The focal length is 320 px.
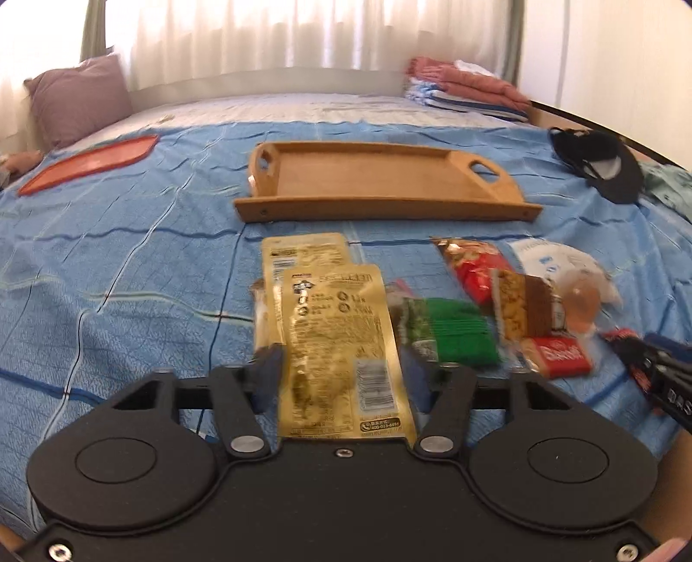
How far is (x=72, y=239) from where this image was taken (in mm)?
276

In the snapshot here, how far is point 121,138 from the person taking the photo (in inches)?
26.34

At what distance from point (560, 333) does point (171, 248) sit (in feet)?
1.082

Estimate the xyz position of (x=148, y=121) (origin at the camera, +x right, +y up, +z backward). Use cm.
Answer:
(-75.8, 58.5, -98.0)

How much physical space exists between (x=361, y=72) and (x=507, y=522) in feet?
5.820

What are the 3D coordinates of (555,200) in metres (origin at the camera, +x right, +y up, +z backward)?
(0.337, 0.115, -0.431)

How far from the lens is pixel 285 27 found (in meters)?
1.236

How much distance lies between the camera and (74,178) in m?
0.456

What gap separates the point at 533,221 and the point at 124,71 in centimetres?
190.9

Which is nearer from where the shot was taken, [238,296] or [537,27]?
[238,296]

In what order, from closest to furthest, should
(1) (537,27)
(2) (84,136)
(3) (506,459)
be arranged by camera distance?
(3) (506,459)
(2) (84,136)
(1) (537,27)

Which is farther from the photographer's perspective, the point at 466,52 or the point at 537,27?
the point at 466,52

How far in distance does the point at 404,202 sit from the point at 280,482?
30.9cm

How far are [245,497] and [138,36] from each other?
6.372 ft

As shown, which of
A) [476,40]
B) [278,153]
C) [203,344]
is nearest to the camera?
[203,344]

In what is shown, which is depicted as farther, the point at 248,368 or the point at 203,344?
the point at 203,344

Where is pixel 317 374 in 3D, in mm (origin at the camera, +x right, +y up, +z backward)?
(-12, -46, -141)

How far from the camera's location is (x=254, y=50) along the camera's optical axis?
4.222ft

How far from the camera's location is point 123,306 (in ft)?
0.643

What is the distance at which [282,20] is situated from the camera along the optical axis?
1.209 meters

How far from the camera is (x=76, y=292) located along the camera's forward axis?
8.04 inches

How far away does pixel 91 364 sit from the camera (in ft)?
0.482

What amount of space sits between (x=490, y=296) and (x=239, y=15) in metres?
1.714
